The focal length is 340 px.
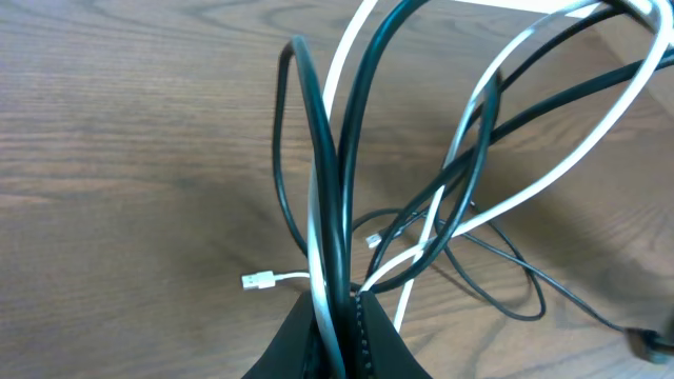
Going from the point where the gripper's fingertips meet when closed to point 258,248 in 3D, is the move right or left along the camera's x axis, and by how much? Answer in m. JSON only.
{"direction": "left", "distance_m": 0.070}

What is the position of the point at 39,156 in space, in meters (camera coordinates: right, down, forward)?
(-0.251, -0.028, 0.283)

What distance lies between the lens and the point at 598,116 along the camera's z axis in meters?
0.604

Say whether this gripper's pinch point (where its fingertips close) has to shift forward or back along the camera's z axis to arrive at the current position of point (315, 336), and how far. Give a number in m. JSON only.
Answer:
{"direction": "back", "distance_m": 0.019}

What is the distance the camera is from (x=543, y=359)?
1.097 feet

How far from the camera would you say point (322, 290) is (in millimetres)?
84

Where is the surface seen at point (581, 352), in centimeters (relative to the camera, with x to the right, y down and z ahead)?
(25.2, 16.9, 35.2)

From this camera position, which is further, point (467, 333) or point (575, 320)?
point (575, 320)

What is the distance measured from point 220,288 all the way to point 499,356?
0.867ft

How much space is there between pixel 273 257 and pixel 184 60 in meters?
0.247

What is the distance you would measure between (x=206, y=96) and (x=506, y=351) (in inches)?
15.64

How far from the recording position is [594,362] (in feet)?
1.149

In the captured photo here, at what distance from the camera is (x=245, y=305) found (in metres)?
0.276

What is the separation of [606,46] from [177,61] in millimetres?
899

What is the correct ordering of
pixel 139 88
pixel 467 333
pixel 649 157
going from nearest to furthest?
1. pixel 467 333
2. pixel 139 88
3. pixel 649 157

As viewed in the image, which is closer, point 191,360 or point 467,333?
point 191,360

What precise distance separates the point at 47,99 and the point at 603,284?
0.626 meters

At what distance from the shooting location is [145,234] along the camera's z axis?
279 mm

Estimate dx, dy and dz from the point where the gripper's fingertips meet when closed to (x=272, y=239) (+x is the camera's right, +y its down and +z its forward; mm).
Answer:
(-60, 11, 215)

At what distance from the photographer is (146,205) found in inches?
11.42

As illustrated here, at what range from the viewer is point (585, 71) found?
2.225 feet

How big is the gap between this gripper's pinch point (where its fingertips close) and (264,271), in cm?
21.2

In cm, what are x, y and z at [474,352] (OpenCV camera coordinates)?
(12.6, 15.1, 31.6)

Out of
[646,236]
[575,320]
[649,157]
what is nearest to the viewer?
[575,320]

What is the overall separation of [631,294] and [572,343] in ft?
0.437

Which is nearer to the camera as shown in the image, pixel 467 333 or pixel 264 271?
pixel 264 271

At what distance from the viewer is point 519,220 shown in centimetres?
41.7
